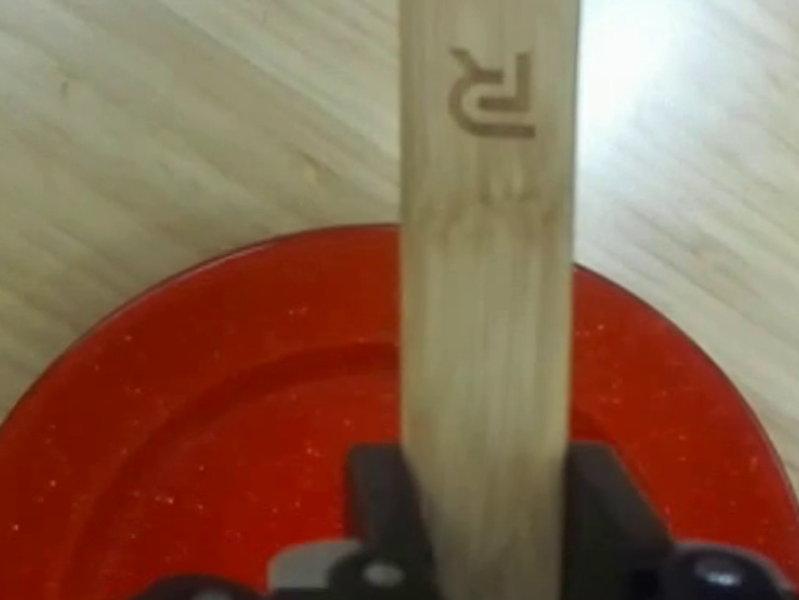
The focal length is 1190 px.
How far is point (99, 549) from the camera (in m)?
0.351
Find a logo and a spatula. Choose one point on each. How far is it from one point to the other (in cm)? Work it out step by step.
Logo: at (492, 96), depth: about 15.2 cm
Spatula: at (486, 329), depth: about 15.6 cm
Difference in the image plane: about 3.0 cm
Depth difference = 15.6 - 15.2 = 0.4 cm
Distance = sqrt(difference in the image plane^2 + depth difference^2) = sqrt(3.0^2 + 0.4^2) = 3.0 cm
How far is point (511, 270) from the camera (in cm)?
15.5
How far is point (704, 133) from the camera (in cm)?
34.5
